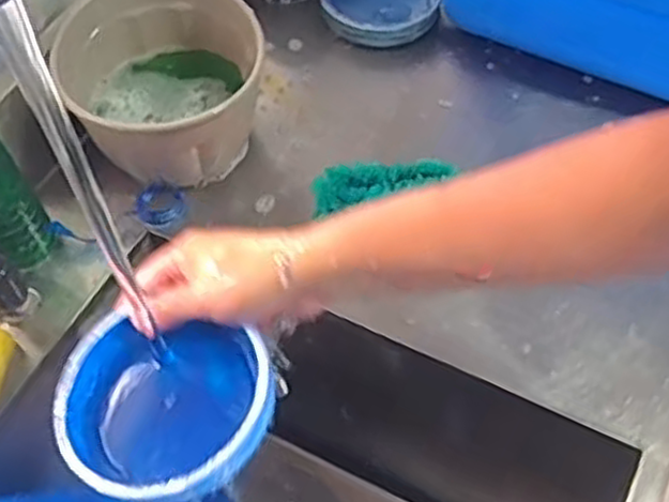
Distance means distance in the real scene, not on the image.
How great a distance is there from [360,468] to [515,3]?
50.7 centimetres

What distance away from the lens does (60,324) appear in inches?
25.20

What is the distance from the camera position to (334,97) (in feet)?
2.440

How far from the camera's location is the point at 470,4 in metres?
0.726

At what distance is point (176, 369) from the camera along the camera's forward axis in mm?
461

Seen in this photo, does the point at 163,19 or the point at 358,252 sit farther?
the point at 163,19

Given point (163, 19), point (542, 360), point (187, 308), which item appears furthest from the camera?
point (163, 19)

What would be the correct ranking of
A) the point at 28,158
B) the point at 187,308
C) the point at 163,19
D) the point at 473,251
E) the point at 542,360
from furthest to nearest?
the point at 163,19
the point at 28,158
the point at 542,360
the point at 187,308
the point at 473,251

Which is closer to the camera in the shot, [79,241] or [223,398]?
[223,398]

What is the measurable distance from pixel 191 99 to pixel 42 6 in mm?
196

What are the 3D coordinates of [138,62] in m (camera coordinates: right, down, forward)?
(-0.180, -0.173, 0.727)

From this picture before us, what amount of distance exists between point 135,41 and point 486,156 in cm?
33.3

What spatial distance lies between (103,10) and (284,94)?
0.576 ft

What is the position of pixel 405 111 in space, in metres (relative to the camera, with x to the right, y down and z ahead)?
(0.064, -0.128, 0.730)

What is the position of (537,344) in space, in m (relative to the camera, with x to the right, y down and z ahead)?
(0.151, 0.069, 0.589)

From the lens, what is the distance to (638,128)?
0.378 metres

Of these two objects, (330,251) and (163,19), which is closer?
(330,251)

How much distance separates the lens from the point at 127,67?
71.4 cm

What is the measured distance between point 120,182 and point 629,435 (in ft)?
1.493

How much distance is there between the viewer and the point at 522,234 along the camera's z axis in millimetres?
386

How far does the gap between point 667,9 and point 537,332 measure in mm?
275

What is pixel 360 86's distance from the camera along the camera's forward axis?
0.751 metres

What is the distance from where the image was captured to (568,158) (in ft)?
1.236
